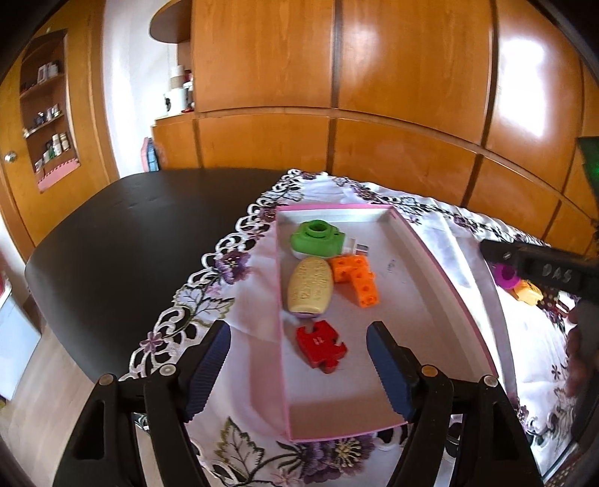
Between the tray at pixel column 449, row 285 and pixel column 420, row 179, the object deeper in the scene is pixel column 420, row 179.
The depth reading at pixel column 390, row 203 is 407 millimetres.
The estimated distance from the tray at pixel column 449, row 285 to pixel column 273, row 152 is 501 millimetres.
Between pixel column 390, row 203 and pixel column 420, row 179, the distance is 169 millimetres.
